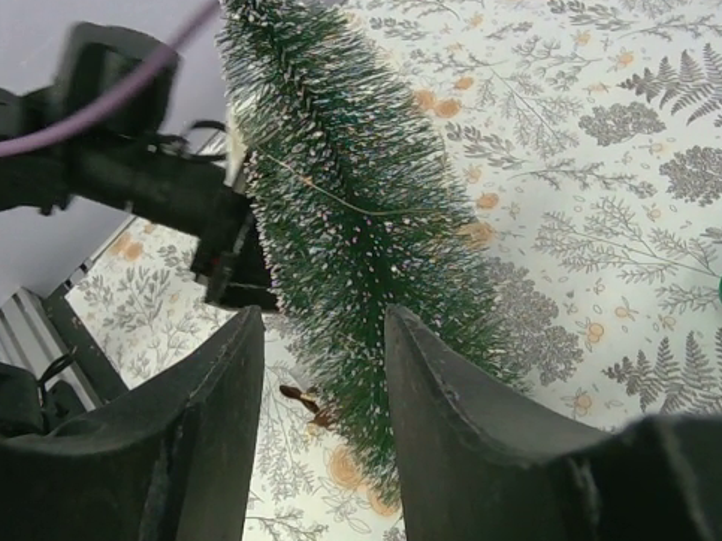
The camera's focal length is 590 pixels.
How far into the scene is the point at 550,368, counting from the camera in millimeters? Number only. 478
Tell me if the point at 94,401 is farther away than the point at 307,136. Yep.
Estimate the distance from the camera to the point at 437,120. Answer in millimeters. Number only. 658
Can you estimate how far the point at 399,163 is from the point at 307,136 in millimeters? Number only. 41
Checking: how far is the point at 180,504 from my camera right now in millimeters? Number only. 69
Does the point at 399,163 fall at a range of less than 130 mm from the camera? Nope.
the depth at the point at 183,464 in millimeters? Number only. 70
